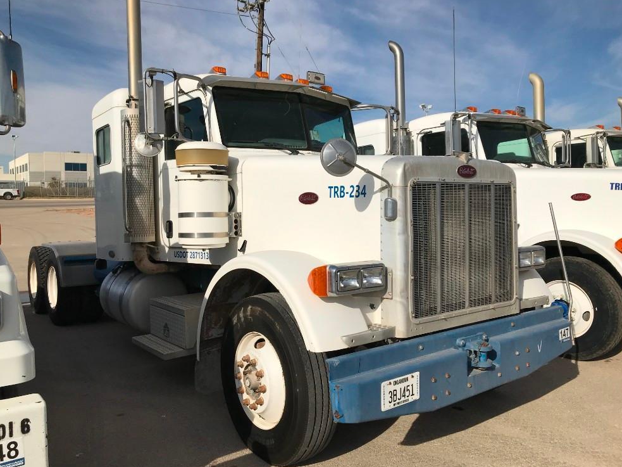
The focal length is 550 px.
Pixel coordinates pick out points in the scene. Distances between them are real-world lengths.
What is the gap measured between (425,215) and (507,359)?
1.08 meters

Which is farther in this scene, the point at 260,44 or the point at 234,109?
the point at 260,44

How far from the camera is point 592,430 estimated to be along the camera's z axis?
12.4ft

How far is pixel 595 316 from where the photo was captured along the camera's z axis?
5.13 meters

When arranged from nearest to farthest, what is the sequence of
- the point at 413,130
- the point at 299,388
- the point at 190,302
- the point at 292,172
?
the point at 299,388, the point at 292,172, the point at 190,302, the point at 413,130

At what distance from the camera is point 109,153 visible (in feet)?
18.6

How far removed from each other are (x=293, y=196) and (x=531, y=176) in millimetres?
3164

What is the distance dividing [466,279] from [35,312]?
22.4ft

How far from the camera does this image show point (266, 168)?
398 centimetres

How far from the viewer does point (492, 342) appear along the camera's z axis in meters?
3.45

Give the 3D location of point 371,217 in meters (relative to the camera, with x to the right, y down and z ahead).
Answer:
(0.37, -0.10, 3.37)

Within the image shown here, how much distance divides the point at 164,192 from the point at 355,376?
106 inches

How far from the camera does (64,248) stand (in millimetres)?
7306

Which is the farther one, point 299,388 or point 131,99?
point 131,99

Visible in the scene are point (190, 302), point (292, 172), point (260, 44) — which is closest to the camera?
point (292, 172)

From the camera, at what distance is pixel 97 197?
6.03 m

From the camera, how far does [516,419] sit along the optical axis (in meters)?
3.99

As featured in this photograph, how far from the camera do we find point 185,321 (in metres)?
4.28

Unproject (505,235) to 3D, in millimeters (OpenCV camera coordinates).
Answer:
(1332, 13, 3774)

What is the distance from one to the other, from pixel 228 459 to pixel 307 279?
1280 millimetres

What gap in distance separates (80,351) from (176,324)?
2.23 m

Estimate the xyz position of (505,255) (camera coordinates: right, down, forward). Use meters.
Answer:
(1.33, 0.15, 3.78)

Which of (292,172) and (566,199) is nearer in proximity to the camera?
(292,172)
